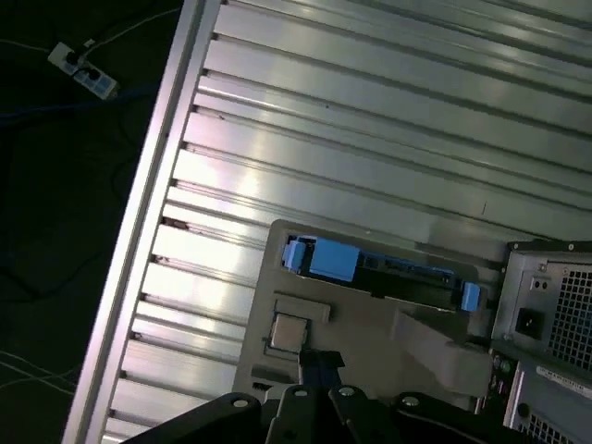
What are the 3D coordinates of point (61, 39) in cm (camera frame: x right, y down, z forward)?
(-78.9, -63.5, 123.2)

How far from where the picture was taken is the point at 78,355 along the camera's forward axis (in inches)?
46.85

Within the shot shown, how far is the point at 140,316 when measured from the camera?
373 millimetres

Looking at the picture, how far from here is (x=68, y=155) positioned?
121.4cm

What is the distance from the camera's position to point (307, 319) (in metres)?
0.363

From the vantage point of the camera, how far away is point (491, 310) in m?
0.380

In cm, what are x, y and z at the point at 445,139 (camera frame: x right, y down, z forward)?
(16.1, -9.2, 38.7)

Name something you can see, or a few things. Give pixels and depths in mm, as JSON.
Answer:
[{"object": "disk", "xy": [323, 260], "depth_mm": 216}, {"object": "small square chip", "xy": [289, 332], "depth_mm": 355}, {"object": "holder", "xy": [371, 325], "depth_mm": 367}]

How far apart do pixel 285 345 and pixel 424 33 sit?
357mm

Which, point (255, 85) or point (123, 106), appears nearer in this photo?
point (255, 85)

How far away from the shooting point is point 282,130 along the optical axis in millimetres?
385

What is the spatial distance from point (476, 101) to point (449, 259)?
173 mm

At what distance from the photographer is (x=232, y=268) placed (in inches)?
14.74

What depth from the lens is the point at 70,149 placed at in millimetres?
1216

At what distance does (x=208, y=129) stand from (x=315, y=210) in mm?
140

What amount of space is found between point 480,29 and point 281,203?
0.946 feet

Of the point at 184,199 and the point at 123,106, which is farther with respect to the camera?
the point at 123,106

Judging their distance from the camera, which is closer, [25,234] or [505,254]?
[505,254]
